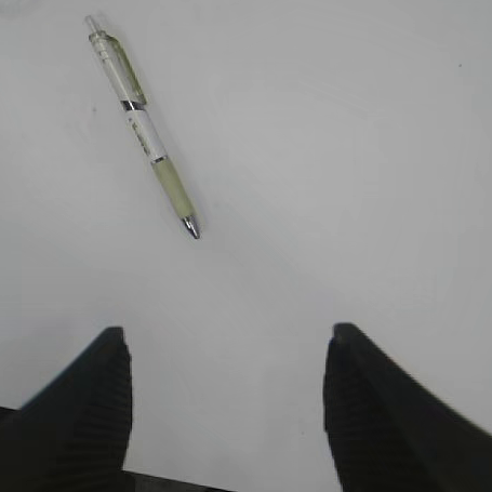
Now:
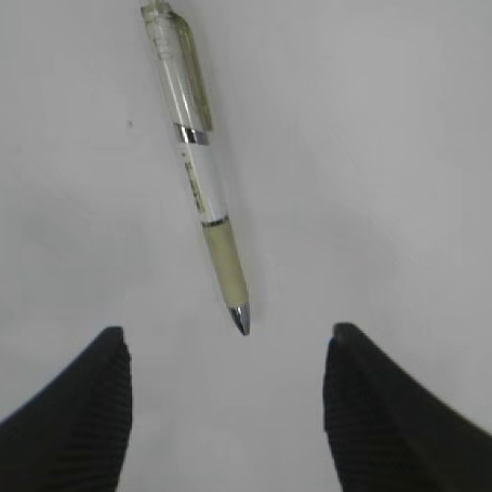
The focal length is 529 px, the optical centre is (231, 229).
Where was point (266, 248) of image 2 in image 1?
[200, 177]
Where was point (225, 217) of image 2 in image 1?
[166, 156]
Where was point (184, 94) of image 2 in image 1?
[124, 82]
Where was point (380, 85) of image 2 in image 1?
[248, 58]
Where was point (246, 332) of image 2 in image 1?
[197, 236]
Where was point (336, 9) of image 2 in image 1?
[209, 18]
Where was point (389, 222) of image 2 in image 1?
[280, 144]
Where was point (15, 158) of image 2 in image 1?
[24, 144]
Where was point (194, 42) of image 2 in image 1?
[125, 53]
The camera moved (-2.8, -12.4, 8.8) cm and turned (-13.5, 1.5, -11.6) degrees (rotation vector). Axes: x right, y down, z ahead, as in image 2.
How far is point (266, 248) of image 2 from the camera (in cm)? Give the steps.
Match in image 1: (200, 177)
Lens distortion: small
Corrected for the turn = (200, 177) rotated by (13.5, -1.5, 11.6) degrees = (209, 39)
Parallax in y = 39 - 248 = -209 px
Pixels from centre = 39 - 229 = -190 px
Depth = (focal length * move down - pixels from centre * move ahead) / parallax = (529 * (-12.4) - (-190) * 8.8) / (-209) = (-6559.6 - (-1672)) / (-209) = -4887.6 / (-209) = 23.4 cm
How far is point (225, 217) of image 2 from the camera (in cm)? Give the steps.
Match in image 1: (166, 156)
Lens distortion: small
Corrected for the turn = (166, 156) rotated by (13.5, -1.5, 11.6) degrees = (177, 8)
Parallax in y = 8 - 217 = -209 px
Pixels from centre = 8 - 229 = -221 px
Depth = (focal length * move down - pixels from centre * move ahead) / parallax = (529 * (-12.4) - (-221) * 8.8) / (-209) = (-6559.6 - (-1944.8)) / (-209) = -4614.8 / (-209) = 22.1 cm
